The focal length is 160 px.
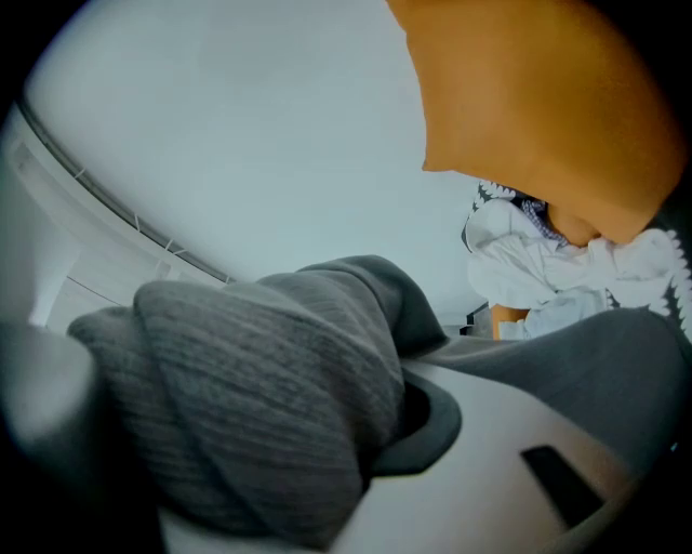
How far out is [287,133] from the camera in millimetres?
320

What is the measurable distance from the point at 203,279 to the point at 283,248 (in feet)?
3.784

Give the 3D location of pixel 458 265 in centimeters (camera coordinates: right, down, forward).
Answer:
(53.1, -4.4, 66.7)

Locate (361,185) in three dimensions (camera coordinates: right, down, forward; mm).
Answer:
(51, -260, 439)

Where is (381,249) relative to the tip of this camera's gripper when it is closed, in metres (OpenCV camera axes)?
(0.164, -0.162, 0.572)

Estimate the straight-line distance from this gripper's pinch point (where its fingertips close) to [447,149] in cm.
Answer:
35.3

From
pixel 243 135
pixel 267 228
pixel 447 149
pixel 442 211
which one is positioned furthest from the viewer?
pixel 267 228

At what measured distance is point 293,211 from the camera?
568mm

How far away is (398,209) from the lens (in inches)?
19.31

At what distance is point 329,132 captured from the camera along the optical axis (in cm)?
31.3

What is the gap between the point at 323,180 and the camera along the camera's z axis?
442 mm

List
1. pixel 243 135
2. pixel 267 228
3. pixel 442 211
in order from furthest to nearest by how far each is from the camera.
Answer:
pixel 267 228 → pixel 442 211 → pixel 243 135

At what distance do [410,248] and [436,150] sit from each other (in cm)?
42.9

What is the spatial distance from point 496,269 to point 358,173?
0.434 meters

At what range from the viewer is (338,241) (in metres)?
0.679

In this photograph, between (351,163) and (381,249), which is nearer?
(351,163)

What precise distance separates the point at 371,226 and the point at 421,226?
6.97 inches

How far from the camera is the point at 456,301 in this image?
1.048m

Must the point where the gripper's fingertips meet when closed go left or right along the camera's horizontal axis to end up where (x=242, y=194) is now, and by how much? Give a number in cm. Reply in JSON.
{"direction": "left", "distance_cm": 37.2}

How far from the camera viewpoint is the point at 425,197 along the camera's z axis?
43.1 centimetres

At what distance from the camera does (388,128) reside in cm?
28.2

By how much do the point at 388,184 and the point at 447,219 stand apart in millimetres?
236

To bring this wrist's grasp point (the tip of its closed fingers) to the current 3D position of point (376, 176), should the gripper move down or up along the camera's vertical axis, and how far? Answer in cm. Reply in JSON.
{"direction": "up", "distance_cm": 32.2}

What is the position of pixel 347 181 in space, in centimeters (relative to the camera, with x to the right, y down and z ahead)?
(1.0, -27.0, 43.3)

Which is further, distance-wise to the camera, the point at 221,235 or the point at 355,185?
the point at 221,235

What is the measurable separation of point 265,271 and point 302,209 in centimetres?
66.5
